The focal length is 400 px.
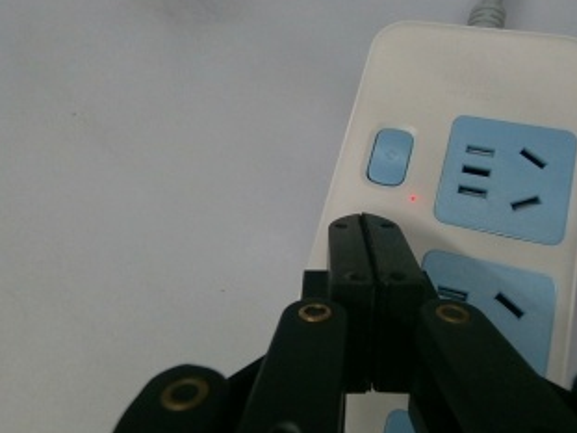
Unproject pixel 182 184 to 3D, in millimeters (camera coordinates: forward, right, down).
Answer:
(166, -42, -13)

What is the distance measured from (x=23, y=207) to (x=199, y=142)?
0.09 metres

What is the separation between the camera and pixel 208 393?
56mm

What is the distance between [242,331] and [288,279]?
2.4 cm

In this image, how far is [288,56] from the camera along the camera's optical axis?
0.17 metres

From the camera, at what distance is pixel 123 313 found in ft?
0.52

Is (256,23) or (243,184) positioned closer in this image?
(243,184)

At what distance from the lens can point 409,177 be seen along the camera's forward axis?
0.11 meters

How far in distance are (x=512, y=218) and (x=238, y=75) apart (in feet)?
0.41

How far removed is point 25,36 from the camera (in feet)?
0.71

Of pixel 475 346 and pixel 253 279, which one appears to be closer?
pixel 475 346

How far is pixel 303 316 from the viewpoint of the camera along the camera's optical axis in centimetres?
6.8

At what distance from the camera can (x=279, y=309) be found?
0.14 m

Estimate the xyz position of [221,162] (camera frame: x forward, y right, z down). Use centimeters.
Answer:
(16.5, -2.6, -2.2)

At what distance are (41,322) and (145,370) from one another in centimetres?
5.1

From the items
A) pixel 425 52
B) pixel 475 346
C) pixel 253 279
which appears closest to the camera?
pixel 475 346

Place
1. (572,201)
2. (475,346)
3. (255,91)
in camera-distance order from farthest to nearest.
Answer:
(255,91) → (572,201) → (475,346)

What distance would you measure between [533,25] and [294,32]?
9.5cm

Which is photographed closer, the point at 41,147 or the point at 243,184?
the point at 243,184

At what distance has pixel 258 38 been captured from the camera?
0.18m

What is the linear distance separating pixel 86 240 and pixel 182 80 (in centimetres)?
7.9

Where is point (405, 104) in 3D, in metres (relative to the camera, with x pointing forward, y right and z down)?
(0.121, 0.036, -0.034)

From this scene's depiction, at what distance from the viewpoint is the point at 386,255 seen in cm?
7.9
